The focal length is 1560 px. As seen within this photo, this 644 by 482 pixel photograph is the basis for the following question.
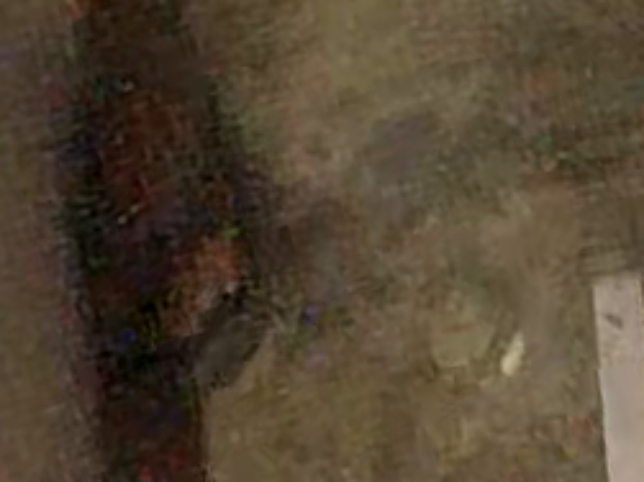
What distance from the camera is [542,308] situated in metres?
1.052

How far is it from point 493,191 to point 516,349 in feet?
0.404

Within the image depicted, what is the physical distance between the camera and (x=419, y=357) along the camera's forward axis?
1.048 meters

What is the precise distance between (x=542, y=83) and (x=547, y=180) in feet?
0.258

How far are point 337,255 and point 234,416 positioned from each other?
0.138 metres

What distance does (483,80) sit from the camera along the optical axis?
45.07 inches

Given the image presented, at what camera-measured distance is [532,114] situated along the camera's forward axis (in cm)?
111.9

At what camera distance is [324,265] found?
107.8 centimetres

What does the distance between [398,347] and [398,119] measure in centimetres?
18.8

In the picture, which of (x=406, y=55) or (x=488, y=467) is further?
(x=406, y=55)

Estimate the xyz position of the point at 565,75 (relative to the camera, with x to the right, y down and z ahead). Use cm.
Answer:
(17.7, -12.0, 112.1)

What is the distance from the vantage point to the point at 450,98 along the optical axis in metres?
1.147

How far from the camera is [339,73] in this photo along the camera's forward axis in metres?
1.174

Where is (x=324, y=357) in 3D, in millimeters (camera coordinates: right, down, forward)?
(2, 78, 1048)

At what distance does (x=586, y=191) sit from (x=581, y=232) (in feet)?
0.104

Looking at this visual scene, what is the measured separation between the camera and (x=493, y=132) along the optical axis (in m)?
1.125

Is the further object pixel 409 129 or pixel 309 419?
pixel 409 129

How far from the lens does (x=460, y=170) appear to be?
1.116 metres

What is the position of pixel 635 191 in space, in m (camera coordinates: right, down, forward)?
(0.215, -0.034, 1.060)

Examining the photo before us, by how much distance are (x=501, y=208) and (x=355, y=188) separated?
0.348 feet

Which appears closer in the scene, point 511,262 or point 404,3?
point 511,262
